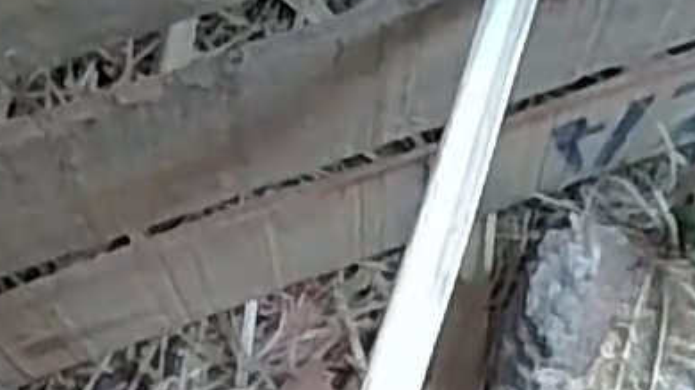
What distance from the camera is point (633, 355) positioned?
516 mm

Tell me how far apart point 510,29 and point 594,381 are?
22.0 cm

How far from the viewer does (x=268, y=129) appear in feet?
1.321

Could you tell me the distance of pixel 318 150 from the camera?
0.431 m

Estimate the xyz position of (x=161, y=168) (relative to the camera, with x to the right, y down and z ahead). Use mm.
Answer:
(-62, -9, 395)

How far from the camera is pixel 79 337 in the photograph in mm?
511

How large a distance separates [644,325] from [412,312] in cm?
24.8

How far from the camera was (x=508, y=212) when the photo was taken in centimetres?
57.6

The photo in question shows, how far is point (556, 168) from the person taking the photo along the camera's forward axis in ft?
1.802

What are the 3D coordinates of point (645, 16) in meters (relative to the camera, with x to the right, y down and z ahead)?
(0.107, -0.064, 0.434)

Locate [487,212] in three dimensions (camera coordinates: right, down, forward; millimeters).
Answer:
(67, 9, 571)

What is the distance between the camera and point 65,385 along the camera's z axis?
1.777ft

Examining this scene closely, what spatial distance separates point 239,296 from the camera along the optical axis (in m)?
0.551

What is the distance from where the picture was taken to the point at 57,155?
363mm

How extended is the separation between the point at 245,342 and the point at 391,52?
0.666 ft

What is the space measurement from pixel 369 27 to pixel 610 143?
216mm
